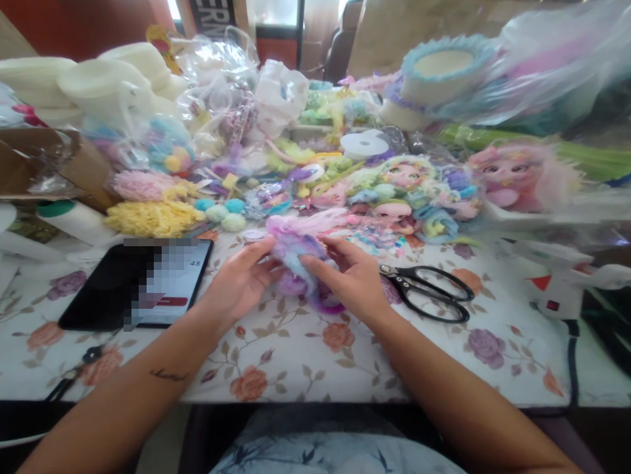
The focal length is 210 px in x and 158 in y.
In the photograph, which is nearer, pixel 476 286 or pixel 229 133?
pixel 476 286

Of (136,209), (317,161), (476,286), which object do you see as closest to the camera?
(136,209)

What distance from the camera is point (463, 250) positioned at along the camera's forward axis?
381 millimetres

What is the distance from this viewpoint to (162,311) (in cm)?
23.6

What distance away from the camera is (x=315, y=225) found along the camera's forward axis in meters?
0.209

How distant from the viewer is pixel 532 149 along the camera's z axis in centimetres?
33.2

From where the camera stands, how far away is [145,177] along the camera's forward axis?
267mm

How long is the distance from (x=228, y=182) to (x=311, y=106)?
390 millimetres

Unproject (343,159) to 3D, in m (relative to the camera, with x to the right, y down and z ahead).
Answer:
(0.050, -0.189, 0.389)

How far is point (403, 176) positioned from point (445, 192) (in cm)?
7.0

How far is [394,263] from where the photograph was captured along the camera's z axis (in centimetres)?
33.7

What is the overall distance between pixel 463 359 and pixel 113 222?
0.505m

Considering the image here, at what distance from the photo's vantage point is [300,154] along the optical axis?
39.1 centimetres

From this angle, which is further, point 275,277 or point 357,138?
point 357,138

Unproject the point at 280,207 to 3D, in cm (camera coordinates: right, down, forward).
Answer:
(-6.1, -6.8, 35.1)

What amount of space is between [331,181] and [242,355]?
1.194 ft

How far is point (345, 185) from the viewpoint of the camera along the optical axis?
1.195 ft

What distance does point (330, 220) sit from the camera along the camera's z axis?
0.708ft

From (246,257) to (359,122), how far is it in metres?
0.487

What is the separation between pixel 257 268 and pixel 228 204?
0.161 m

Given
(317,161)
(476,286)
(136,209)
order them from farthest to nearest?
(317,161) > (476,286) > (136,209)

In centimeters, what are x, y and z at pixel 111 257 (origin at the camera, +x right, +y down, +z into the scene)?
(-29.5, 3.9, 26.7)
